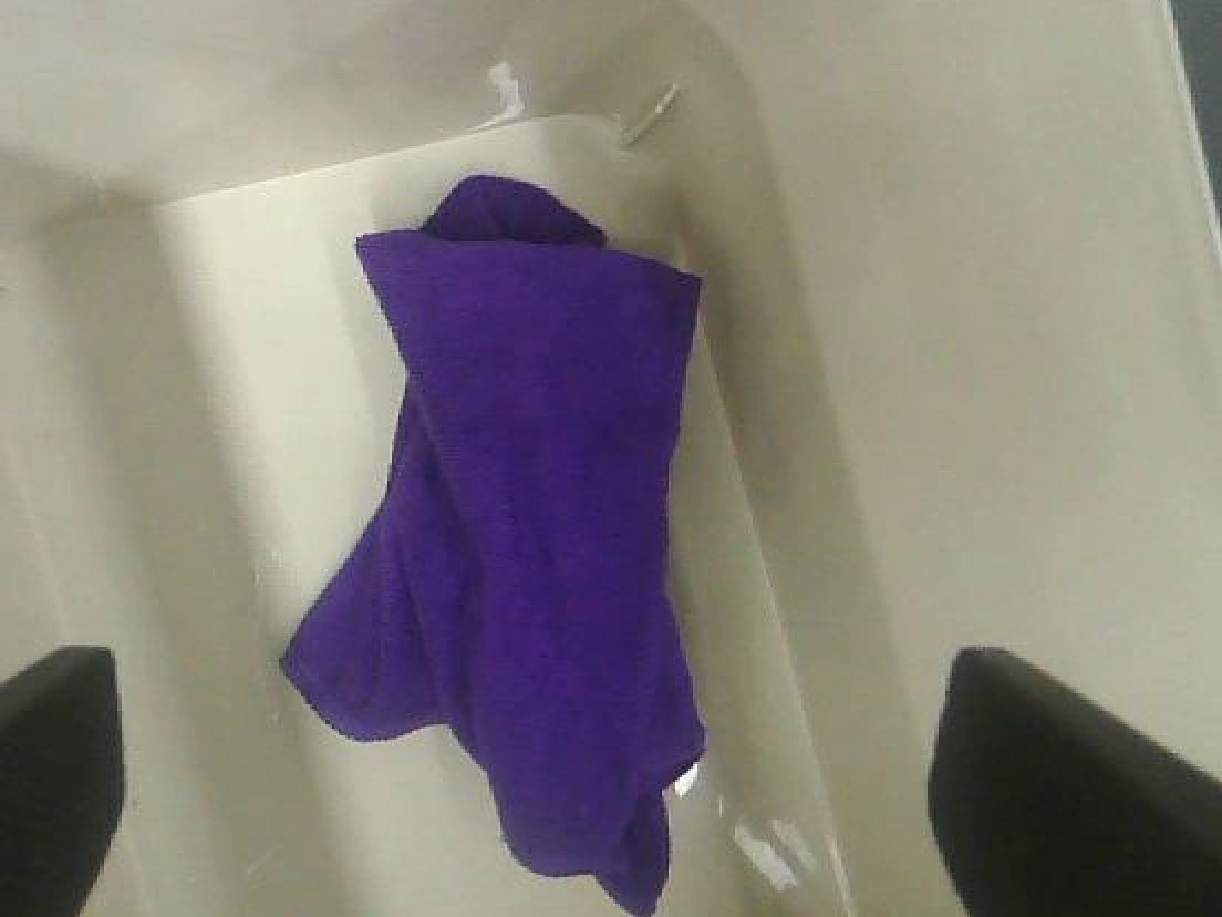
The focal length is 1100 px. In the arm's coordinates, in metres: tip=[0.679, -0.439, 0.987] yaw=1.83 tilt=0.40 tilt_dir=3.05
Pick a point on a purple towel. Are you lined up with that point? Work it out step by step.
Purple towel: at (532, 526)
Where the gripper would land: (420, 563)
Gap right in the image ≈ 0.028 m
Gap up in the image ≈ 0.010 m
Image right, in the arm's axes = (cos(yaw), sin(yaw)) = (cos(1.83), sin(1.83)) = (-0.256, 0.967)
Image up, in the arm's axes = (-sin(yaw), cos(yaw)) = (-0.967, -0.256)
Move = gap right * image right + gap up * image up = 0.028 * (-0.256, 0.967) + 0.010 * (-0.967, -0.256) = (-0.017, 0.025) m
Goal = tip + move = (0.679, -0.439) + (-0.017, 0.025) = (0.662, -0.414) m
Distance to move = sqrt((-0.017)^2 + 0.025^2) = 0.030 m
Lined up (within 0.02 m)? 0.030 >= 0.02, so no
